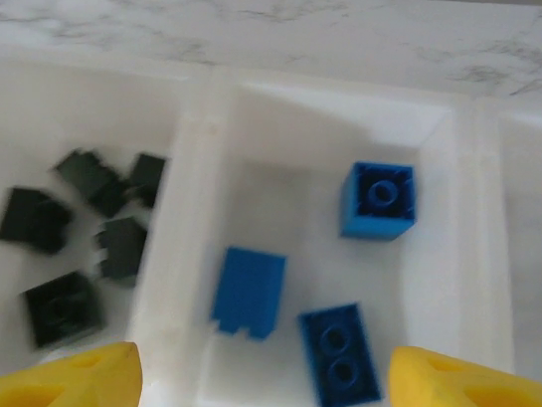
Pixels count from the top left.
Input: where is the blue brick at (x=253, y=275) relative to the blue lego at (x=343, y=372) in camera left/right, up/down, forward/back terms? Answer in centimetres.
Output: left: 4.5, up: 4.8, forward: 0.3
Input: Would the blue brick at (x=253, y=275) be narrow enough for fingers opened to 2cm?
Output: No
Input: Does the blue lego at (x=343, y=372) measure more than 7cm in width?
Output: No
